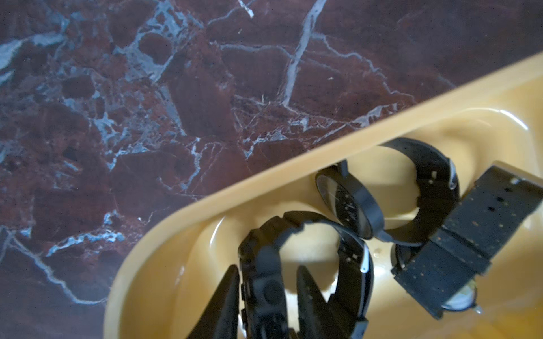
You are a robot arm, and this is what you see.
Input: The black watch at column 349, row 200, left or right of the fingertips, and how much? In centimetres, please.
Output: Right: 3.8 cm.
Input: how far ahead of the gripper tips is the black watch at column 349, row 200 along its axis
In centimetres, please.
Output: 1.3 cm.
